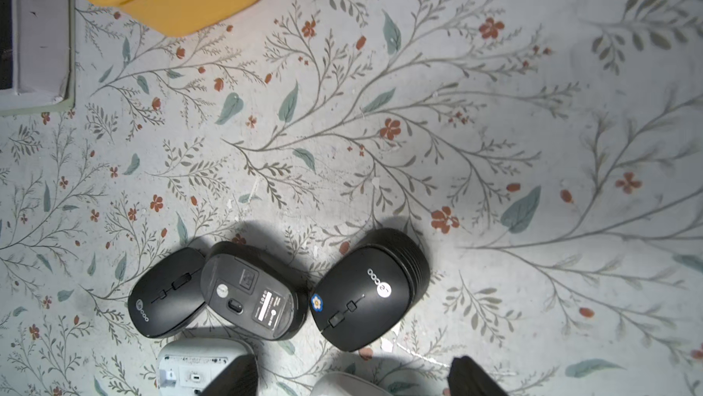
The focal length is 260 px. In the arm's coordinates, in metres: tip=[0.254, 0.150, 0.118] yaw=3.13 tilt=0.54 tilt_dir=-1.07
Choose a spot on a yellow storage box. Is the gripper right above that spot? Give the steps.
Yellow storage box: at (177, 13)
Spot straight below the gripper: (391, 301)
Error right in the image: about -0.176 m
Error up in the image: about 0.207 m
Image right, in the arm's axes = (cos(yaw), sin(yaw)) = (cos(3.13), sin(3.13)) = (-1.000, 0.012)
Image up, in the arm's axes = (-sin(yaw), cos(yaw)) = (-0.012, -1.000)
Move = error right * image right + error up * image up = -0.176 * (-1.000, 0.012) + 0.207 * (-0.012, -1.000) = (0.174, -0.209) m
New position = tip + move = (0.254, 0.150) + (0.174, -0.209) = (0.428, -0.059) m
Distance to move = sqrt(0.174^2 + (-0.209)^2) = 0.272 m
Lined up (within 0.02 m)? 0.272 >= 0.02, so no
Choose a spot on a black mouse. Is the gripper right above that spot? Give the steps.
Black mouse: at (167, 300)
Spot straight below the gripper: (391, 301)
Error right in the image: about -0.201 m
Error up in the image: about -0.018 m
Image right, in the arm's axes = (cos(yaw), sin(yaw)) = (cos(3.13), sin(3.13)) = (-1.000, 0.012)
Image up, in the arm's axes = (-sin(yaw), cos(yaw)) = (-0.012, -1.000)
Move = error right * image right + error up * image up = -0.201 * (-1.000, 0.012) + (-0.018) * (-0.012, -1.000) = (0.201, 0.016) m
New position = tip + move = (0.254, 0.150) + (0.201, 0.016) = (0.455, 0.166) m
Distance to move = sqrt(0.201^2 + 0.016^2) = 0.202 m
Lined up (within 0.02 m)? 0.202 >= 0.02, so no
